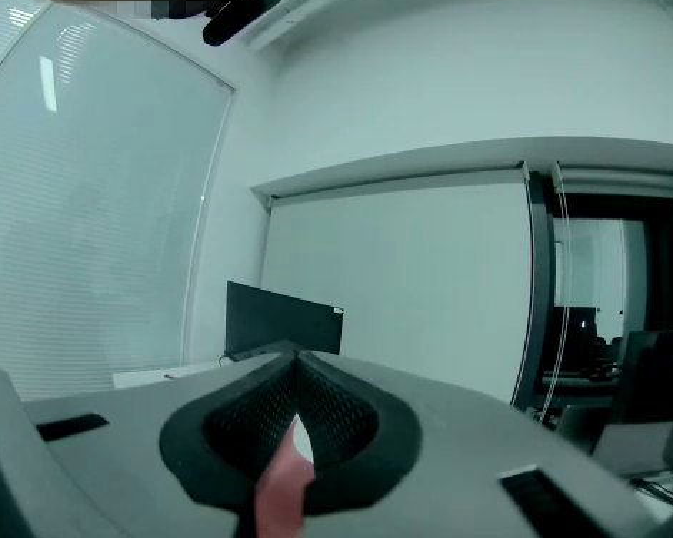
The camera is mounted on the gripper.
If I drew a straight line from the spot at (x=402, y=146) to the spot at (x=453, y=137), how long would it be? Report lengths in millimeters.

around 199 mm

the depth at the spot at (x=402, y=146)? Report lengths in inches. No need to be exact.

around 31 in

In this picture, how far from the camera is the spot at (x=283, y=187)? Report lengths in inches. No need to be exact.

around 47 in

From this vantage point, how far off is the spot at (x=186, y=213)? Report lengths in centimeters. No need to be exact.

around 92 cm

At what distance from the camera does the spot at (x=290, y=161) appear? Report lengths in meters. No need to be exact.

around 1.07 m

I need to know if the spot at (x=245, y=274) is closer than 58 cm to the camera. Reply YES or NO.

NO

